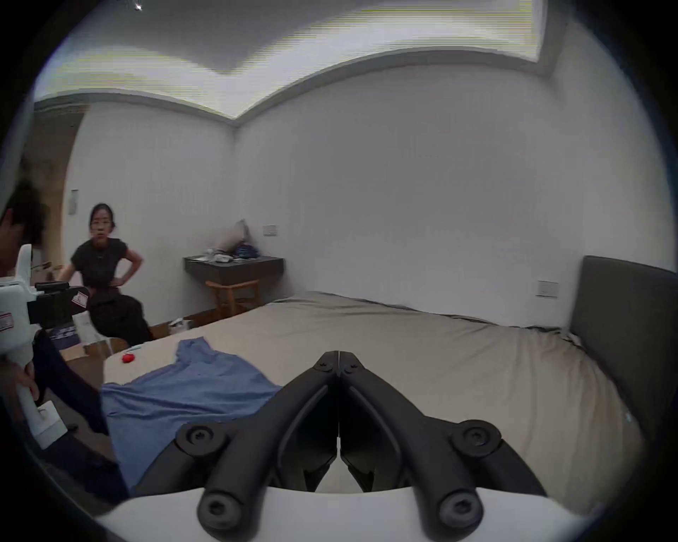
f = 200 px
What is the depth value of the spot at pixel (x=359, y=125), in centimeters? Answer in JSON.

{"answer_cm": 122.0}

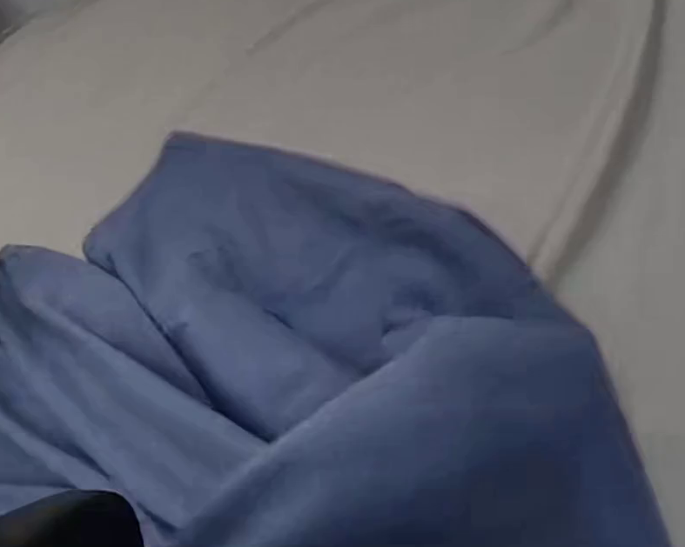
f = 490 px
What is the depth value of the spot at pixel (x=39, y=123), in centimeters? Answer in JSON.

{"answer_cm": 56.0}

